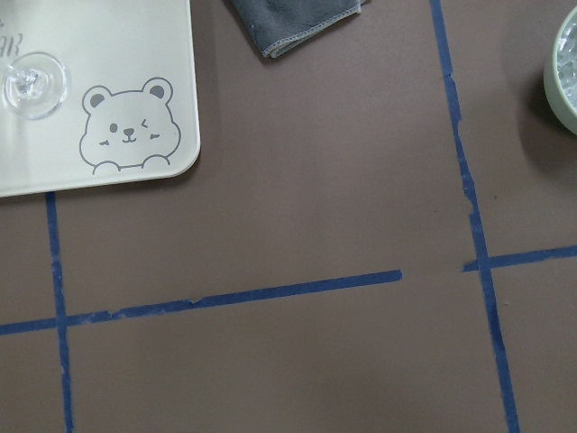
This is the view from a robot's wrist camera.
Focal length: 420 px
Tell me the distance between the camera and the spot at pixel 47,203. [inches] A rough figure will do. Just the number.
16

Please determine whether the spot at pixel 517,419 is closer to the camera than the spot at pixel 45,127. Yes or no?
Yes

Tell me the distance from the viewpoint to the spot at pixel 107,247. [inches] A rough figure will do. Just the number.
16

Determine the distance from the spot at pixel 107,178 to the spot at pixel 517,419. [inches] A rough figure will do. Just the number.
17

depth of the spot at pixel 184,271
[inches] A rough figure will do. Just the number.
15

Is the spot at pixel 107,178 less than 10 inches from the camera? Yes or no?
No

Find the distance between the spot at pixel 107,247 and the spot at pixel 354,152. [inches] A rough figure will do. Just the number.
10

